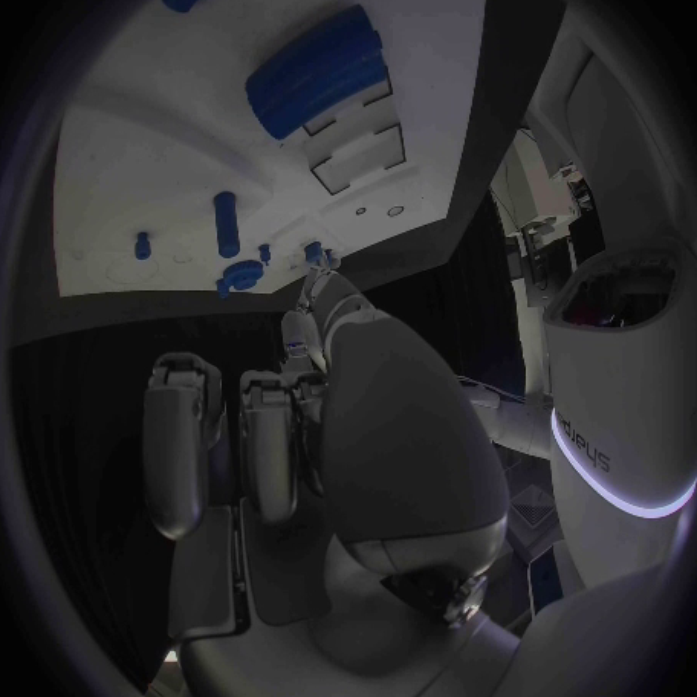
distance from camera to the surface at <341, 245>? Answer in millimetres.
Around 305 millimetres
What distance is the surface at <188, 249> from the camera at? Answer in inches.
Around 6.4 inches
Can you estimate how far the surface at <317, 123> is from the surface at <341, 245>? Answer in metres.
Around 0.216 metres
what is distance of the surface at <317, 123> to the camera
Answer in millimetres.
Around 90 millimetres
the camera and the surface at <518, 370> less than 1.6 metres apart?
Yes
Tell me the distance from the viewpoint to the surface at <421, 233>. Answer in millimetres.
Around 342 millimetres
